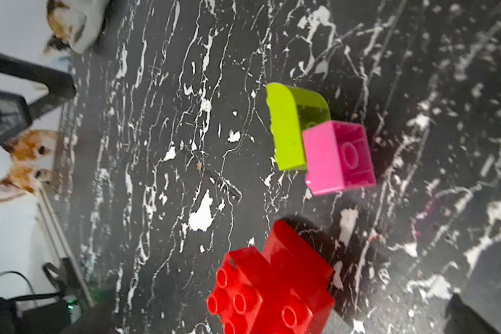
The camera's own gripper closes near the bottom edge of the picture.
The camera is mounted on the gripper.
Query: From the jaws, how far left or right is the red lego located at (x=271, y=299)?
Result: Left by 0.005 m
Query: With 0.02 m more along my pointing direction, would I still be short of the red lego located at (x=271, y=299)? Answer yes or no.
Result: Yes
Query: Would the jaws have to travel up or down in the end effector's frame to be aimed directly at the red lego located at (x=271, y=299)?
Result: Down
